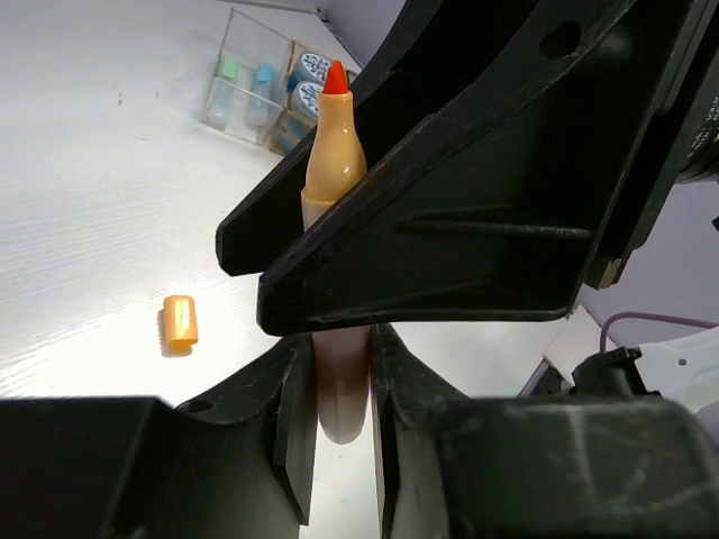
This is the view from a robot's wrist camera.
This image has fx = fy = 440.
the spot at x=244, y=45 depth: 54 centimeters.
the spot at x=620, y=193 depth: 10 centimeters.
the spot at x=19, y=229 depth: 32 centimeters.
the spot at x=460, y=313 depth: 10 centimeters.
the spot at x=685, y=212 depth: 60 centimeters.
the spot at x=292, y=276 depth: 8 centimeters.
the spot at x=429, y=157 camera distance: 8 centimeters.
straight-line distance the spot at x=429, y=157 to the spot at x=685, y=212: 68 centimeters.
